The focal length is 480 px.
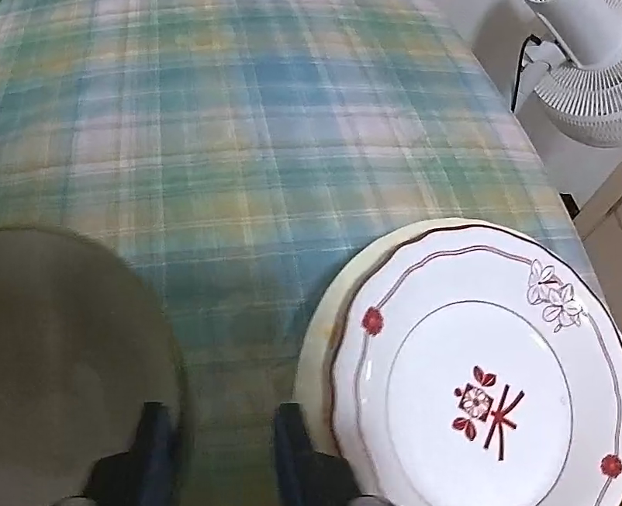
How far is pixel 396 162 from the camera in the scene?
0.327 m

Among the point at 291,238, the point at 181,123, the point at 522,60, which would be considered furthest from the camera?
the point at 522,60

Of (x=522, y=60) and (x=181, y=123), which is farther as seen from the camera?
(x=522, y=60)

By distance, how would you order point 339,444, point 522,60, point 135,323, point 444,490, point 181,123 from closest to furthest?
point 135,323 → point 339,444 → point 444,490 → point 181,123 → point 522,60

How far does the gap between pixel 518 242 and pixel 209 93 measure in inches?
9.19

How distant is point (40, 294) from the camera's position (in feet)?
0.490

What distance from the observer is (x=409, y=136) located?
1.130 ft

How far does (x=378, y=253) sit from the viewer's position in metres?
0.233

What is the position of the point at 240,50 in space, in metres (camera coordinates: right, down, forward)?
(-0.052, -0.167, 0.367)

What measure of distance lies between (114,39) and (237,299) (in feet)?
0.873

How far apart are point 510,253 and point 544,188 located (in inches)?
5.63

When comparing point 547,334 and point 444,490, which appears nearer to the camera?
point 444,490

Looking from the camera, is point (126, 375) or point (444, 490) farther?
point (444, 490)

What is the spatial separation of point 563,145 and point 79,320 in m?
1.190

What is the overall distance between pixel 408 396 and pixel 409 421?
0.040ft

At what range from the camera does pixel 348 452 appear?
6.77 inches

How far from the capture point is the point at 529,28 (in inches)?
28.64

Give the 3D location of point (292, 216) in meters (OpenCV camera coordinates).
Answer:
(-0.011, -0.022, 0.288)

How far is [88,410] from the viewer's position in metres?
0.152

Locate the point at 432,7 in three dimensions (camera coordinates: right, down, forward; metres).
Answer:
(0.143, -0.268, 0.466)

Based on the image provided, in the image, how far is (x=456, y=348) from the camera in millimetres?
231

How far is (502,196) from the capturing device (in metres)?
0.331

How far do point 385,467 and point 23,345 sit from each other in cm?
15.2
